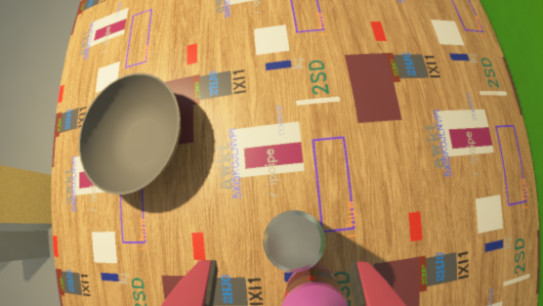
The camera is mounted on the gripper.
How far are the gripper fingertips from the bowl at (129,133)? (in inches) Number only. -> 14.9
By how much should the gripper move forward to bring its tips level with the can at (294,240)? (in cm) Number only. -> 8.0
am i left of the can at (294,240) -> yes
